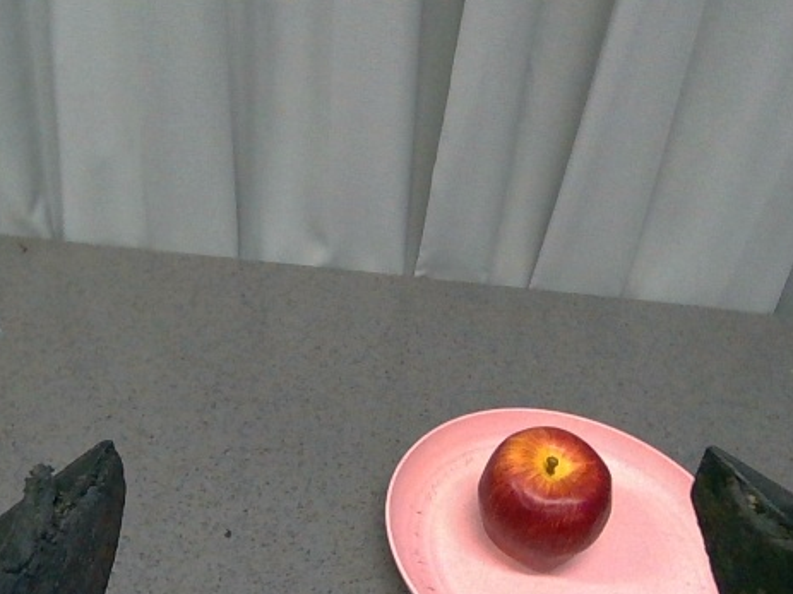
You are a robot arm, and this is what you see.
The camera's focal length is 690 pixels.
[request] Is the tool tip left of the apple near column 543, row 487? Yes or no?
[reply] yes
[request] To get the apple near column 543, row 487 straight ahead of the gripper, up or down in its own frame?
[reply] Shift down.
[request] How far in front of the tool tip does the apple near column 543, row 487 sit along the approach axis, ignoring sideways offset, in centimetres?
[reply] Roughly 22.2 cm ahead of the tips.
